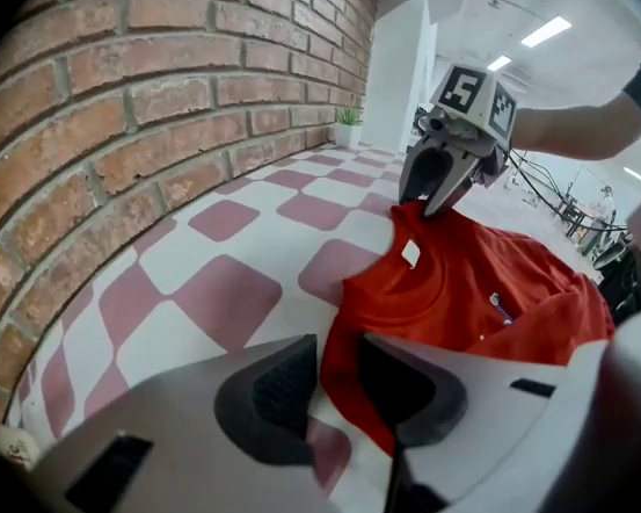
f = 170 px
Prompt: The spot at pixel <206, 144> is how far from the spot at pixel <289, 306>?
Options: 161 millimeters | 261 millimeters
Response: 261 millimeters

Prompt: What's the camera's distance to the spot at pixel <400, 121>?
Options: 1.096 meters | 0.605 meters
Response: 0.605 meters

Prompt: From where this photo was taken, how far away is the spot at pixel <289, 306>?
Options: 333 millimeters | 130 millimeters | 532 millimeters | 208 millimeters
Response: 130 millimeters

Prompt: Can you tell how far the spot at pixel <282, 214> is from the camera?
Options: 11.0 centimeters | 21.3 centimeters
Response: 21.3 centimeters

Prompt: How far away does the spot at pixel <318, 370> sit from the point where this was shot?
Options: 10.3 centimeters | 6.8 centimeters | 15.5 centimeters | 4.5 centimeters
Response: 10.3 centimeters

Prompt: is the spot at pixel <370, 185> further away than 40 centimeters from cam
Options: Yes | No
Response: No

